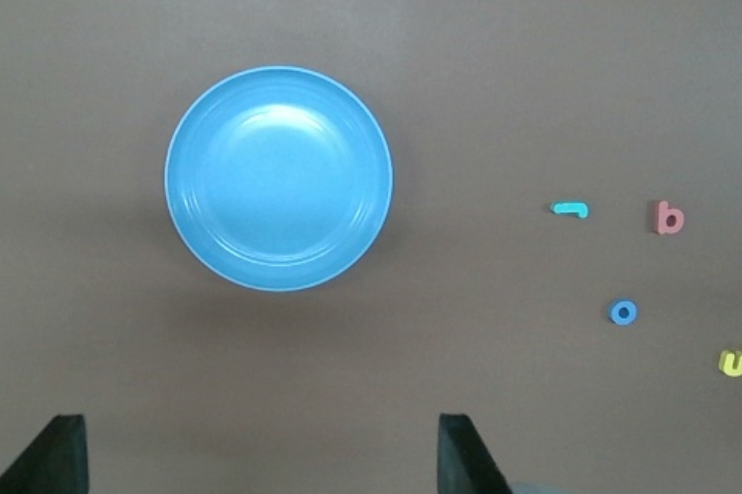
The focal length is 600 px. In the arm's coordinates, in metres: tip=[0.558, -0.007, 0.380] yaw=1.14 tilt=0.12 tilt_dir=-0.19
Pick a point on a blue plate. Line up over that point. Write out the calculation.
Blue plate: pixel (277, 176)
Going straight down, the gripper lands at: (278, 187)
Error right in the picture: about -0.001 m
Error up in the picture: about 0.011 m
Picture right, in the arm's axes = (cos(yaw), sin(yaw)) = (cos(1.14), sin(1.14)) = (0.418, 0.909)
Picture up, in the arm's axes = (-sin(yaw), cos(yaw)) = (-0.909, 0.418)
Move = error right * picture right + error up * picture up = -0.001 * (0.418, 0.909) + 0.011 * (-0.909, 0.418) = (-0.010, 0.004) m
Goal = tip + move = (0.558, -0.007) + (-0.010, 0.004) = (0.548, -0.003) m
Length of the move = sqrt((-0.010)^2 + 0.004^2) = 0.011 m
Lined up before moving (within 0.02 m)? 0.011 < 0.02, so yes
